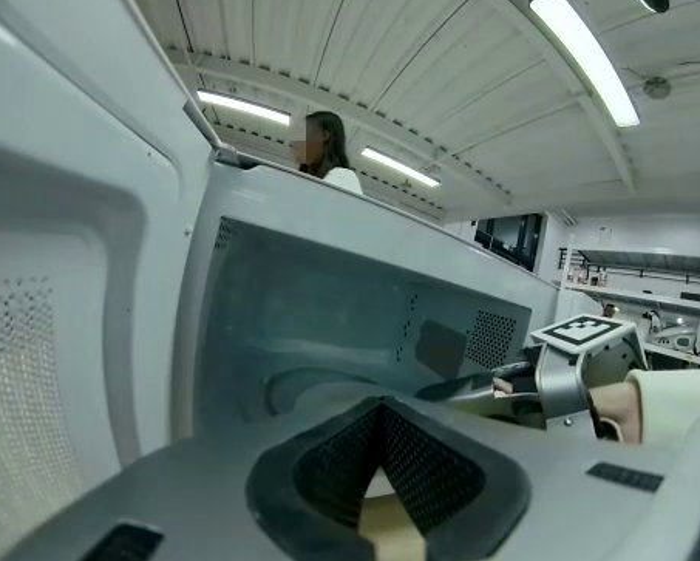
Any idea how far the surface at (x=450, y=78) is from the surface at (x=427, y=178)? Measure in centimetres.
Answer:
The segment joining the surface at (x=450, y=78) and the surface at (x=427, y=178) has a length of 164.0 centimetres.
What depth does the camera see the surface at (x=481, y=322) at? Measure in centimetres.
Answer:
The surface at (x=481, y=322) has a depth from the camera of 26.4 centimetres.
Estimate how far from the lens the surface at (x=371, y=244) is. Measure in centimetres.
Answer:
From where the picture was taken, the surface at (x=371, y=244) is about 14.0 centimetres away.
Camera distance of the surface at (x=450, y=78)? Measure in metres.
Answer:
The distance between the lens and the surface at (x=450, y=78) is 1.658 metres.
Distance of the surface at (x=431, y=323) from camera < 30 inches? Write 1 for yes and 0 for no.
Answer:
1
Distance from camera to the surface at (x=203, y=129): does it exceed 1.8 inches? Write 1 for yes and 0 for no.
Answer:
1
